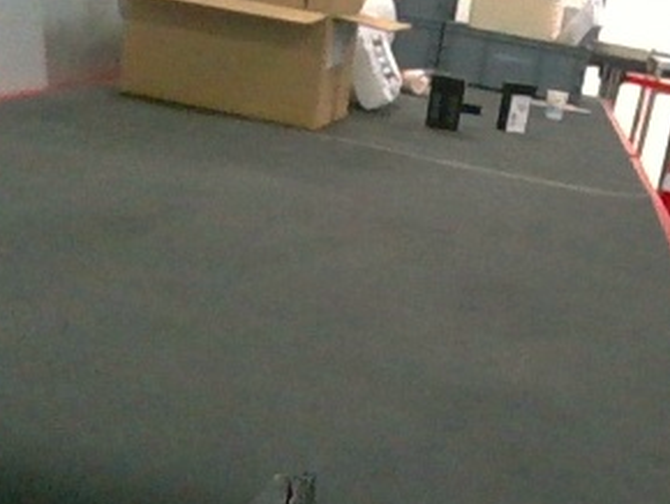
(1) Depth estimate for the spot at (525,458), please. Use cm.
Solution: around 72.6 cm
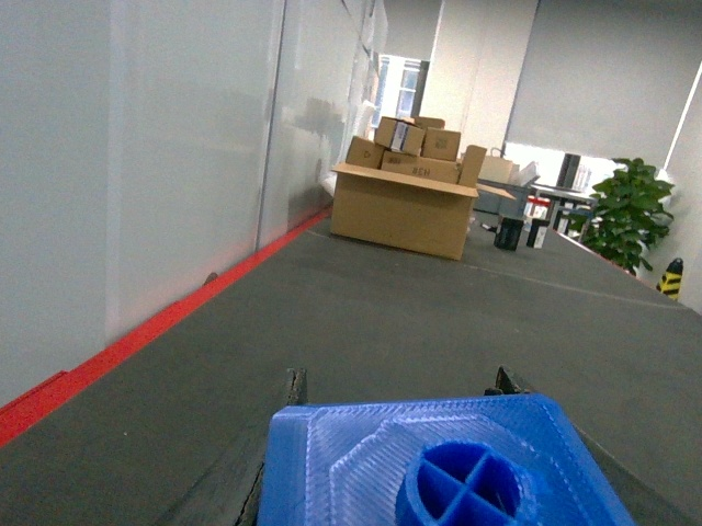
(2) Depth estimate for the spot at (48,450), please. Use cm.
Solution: around 42.4 cm
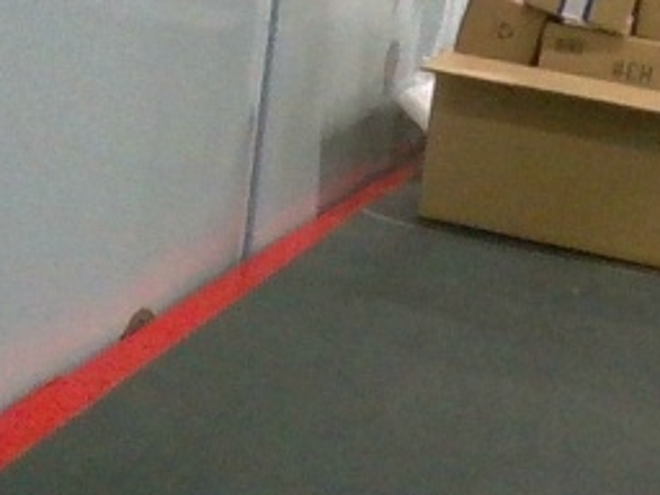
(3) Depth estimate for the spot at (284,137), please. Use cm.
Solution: around 134.3 cm
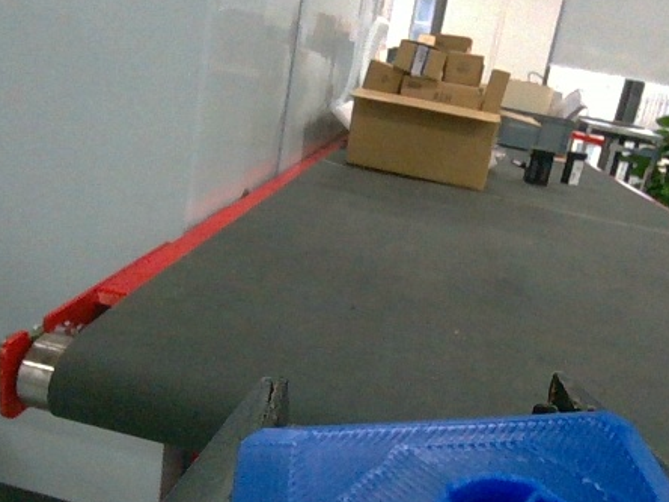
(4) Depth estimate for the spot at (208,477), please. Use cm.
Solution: around 7.0 cm
